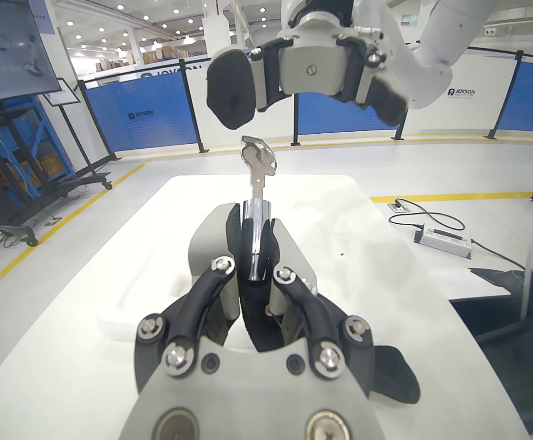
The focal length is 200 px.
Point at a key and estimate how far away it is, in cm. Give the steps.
Pixel: (256, 153)
Edges: (249, 168), (275, 161)
Span in pixels = √((275 − 249)² + (168 − 161)²) = 27 px
Actual span ≈ 1.9 cm
Depth = focal length × actual span ÷ span in pixels = 200 × 1.9 ÷ 27 = 14.1 cm
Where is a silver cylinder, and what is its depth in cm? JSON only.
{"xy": [256, 210], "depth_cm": 13.1}
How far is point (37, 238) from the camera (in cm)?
151.2
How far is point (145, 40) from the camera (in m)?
3.797
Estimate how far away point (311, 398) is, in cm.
5.2
